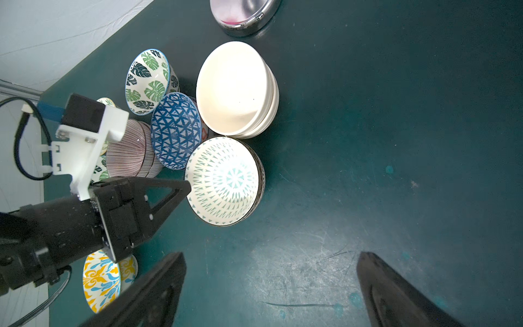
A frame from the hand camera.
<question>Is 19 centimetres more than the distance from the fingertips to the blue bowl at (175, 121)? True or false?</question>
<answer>False.</answer>
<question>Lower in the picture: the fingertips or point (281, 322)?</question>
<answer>Point (281, 322).</answer>
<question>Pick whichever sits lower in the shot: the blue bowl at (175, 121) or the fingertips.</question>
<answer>The fingertips.</answer>
